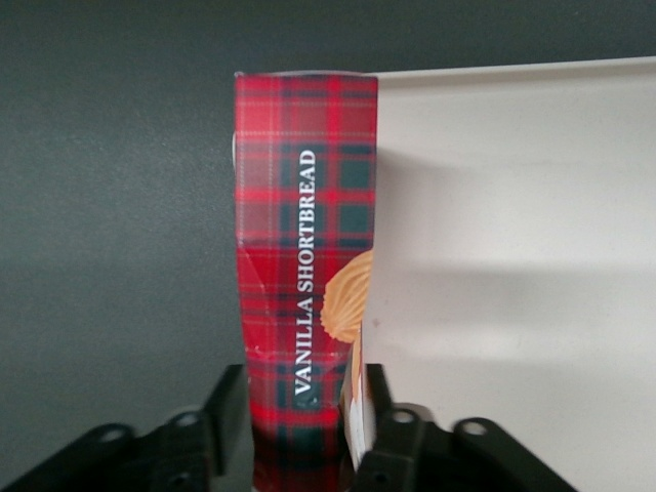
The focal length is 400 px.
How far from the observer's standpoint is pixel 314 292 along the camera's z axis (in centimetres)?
11.0

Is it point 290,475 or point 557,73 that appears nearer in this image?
point 290,475

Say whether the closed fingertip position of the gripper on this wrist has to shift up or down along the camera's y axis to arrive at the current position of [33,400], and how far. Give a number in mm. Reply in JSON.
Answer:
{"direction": "down", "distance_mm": 31}

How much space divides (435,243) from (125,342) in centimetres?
18.0

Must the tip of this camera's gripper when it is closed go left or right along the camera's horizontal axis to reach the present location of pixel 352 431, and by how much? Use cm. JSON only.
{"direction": "right", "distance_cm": 1.8}

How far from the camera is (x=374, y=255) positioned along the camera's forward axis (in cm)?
21.6

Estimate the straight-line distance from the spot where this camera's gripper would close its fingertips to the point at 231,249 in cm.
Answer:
8.7

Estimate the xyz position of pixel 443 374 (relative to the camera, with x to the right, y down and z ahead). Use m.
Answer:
(0.062, 0.068, 0.219)

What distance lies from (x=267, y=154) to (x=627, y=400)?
0.783 ft

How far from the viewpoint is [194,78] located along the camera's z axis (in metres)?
0.21

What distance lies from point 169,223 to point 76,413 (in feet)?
0.40

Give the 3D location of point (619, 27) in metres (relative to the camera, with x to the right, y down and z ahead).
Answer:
(0.153, -0.119, 0.210)

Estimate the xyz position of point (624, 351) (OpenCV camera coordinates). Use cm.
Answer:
(16.2, 5.5, 21.7)

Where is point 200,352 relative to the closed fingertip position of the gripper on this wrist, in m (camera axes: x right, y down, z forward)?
(-0.061, 0.004, 0.057)

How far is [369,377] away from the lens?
14.0cm

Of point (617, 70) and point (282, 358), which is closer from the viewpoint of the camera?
point (282, 358)

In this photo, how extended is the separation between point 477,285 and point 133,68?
22.0 cm

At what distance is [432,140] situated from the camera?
0.21 metres

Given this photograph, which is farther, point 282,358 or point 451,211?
point 451,211

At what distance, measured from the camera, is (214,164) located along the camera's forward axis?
0.706ft

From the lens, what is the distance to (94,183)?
21.6 cm

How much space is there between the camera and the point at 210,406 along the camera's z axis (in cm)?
12.4

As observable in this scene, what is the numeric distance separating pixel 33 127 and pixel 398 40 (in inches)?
7.98

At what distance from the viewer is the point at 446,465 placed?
0.10m

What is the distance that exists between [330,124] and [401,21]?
139 millimetres
